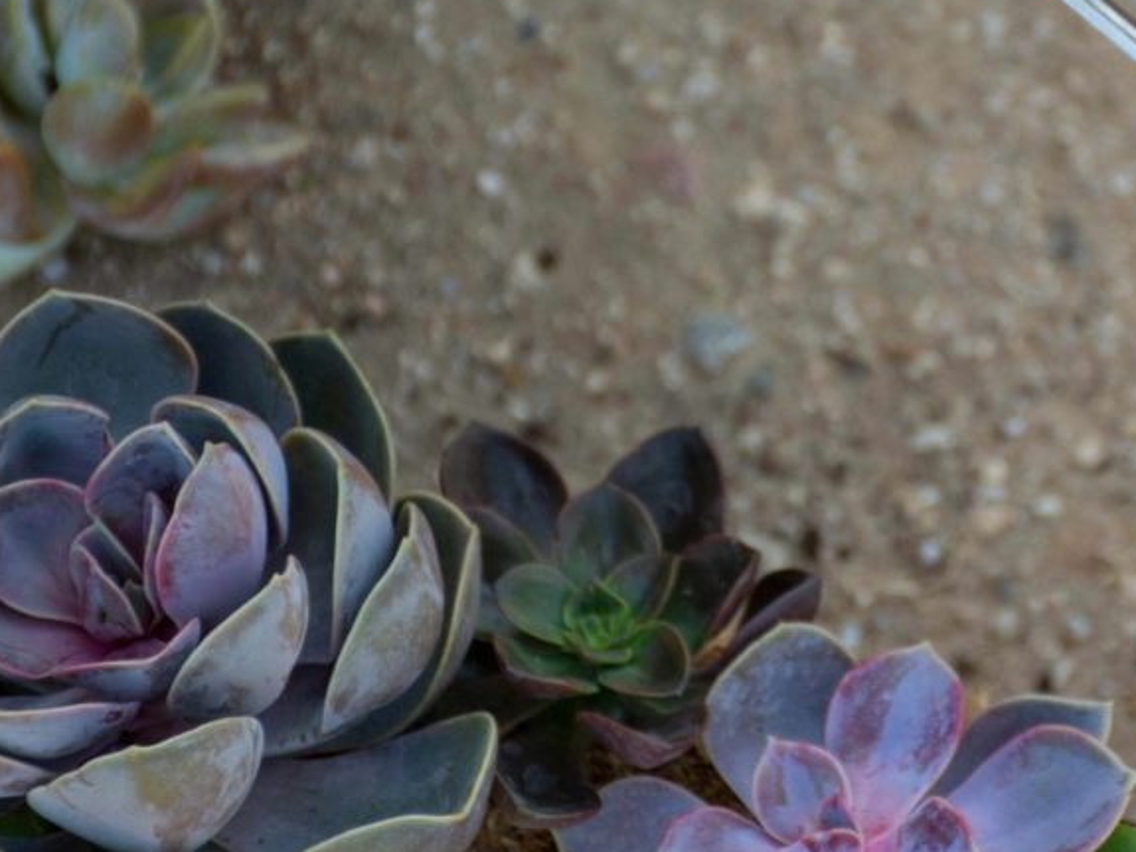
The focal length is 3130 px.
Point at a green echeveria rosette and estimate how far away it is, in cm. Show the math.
Location: (603, 609)
Opposite edges: (564, 823), (643, 443)
Span in the image = √((643 - 564)² + (823 - 443)²) = 388 px
Actual span ≈ 5.1 cm
Depth = focal length × actual span / span in the image = 3130 × 5.1 / 388 = 41.1 cm
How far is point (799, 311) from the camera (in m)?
0.522
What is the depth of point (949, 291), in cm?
52.5
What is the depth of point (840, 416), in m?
0.516
